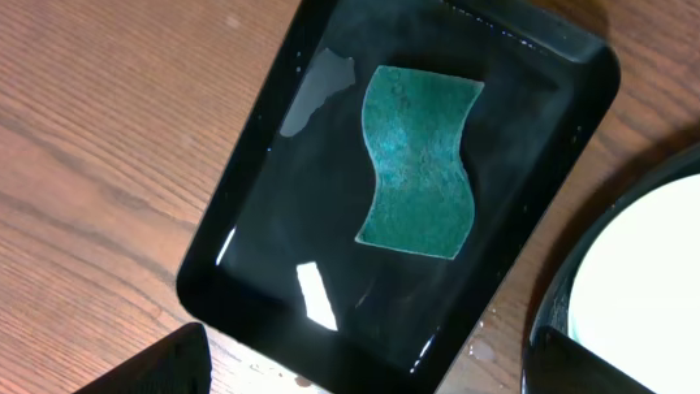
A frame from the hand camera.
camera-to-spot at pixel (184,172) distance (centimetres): 32
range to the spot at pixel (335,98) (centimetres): 29
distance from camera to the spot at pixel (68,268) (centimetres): 34
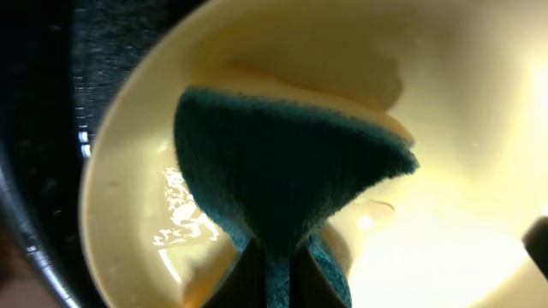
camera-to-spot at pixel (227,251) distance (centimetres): 11
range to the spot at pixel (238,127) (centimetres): 8
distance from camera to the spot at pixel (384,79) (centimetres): 9
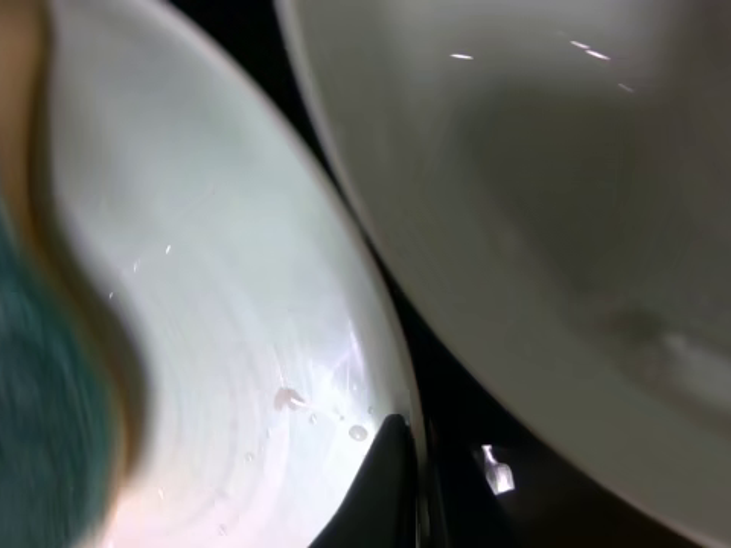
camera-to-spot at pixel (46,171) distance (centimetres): 11
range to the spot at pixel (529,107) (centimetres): 8
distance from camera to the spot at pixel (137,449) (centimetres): 13
